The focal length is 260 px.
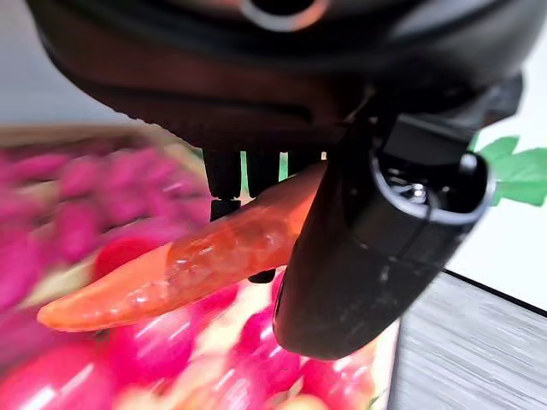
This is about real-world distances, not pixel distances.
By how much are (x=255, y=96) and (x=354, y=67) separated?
0.067 ft

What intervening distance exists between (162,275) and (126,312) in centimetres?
2.0

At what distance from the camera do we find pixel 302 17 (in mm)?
44

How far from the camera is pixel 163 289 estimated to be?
0.107 metres

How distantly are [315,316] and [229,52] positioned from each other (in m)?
0.066

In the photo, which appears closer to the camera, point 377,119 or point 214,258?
point 377,119

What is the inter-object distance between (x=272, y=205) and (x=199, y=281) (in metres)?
0.044

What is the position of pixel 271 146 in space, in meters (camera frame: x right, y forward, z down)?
(-0.004, 0.076, -0.021)

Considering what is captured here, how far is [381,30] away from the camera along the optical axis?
45 mm

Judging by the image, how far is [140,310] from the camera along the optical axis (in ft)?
0.344

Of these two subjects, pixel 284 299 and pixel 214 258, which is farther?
pixel 214 258

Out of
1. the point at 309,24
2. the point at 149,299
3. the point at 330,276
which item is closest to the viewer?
the point at 309,24

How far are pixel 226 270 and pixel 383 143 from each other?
79mm

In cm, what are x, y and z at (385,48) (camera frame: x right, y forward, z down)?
(1.8, 4.7, -3.1)

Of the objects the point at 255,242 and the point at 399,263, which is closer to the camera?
the point at 399,263

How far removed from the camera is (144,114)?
0.204 ft

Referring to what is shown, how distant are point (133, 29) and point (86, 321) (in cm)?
10.9

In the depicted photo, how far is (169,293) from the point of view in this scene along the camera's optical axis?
107mm

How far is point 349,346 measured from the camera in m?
0.076

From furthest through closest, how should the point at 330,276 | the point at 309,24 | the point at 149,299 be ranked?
the point at 149,299 > the point at 330,276 > the point at 309,24

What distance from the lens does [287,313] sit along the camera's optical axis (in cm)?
8.0

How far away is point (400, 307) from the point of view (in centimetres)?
6.4

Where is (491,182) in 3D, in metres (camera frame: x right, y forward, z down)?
(0.043, 0.055, -0.007)
